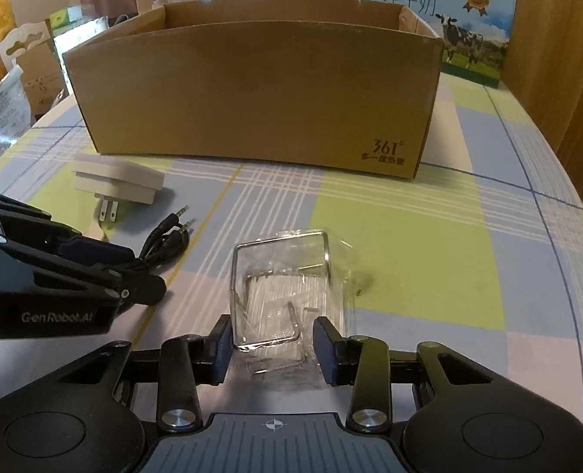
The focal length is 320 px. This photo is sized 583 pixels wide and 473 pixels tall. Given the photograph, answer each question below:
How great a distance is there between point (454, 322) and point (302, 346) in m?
0.111

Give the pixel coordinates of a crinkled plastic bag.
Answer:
(0,114)

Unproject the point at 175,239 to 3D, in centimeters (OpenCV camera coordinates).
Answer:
(-7.9, 0.2, 21.5)

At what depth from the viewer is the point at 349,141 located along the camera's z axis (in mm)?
259

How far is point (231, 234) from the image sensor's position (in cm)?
23.2

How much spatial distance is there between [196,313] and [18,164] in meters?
0.373

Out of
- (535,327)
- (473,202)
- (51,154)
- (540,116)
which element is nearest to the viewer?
(535,327)

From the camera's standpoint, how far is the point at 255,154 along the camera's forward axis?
28.6 cm

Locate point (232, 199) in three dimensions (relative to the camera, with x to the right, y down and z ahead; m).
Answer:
(-0.047, -0.030, 0.259)

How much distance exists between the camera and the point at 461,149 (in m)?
0.317

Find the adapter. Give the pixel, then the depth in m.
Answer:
[118, 182], 0.207 m

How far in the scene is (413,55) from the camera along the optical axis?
0.632ft

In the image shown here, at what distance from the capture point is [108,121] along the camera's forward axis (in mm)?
279

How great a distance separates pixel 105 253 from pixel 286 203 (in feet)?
0.461

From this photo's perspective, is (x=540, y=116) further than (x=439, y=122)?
Yes

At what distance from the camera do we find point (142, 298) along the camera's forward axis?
0.169m

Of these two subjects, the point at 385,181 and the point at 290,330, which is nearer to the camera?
the point at 290,330

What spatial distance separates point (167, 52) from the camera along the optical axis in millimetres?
218

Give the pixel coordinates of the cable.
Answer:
(169,233)

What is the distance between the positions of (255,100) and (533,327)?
0.882ft

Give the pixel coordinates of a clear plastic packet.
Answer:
(287, 288)

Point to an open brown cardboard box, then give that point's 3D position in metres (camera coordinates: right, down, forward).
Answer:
[257,92], at (-0.025, -0.113, 0.239)
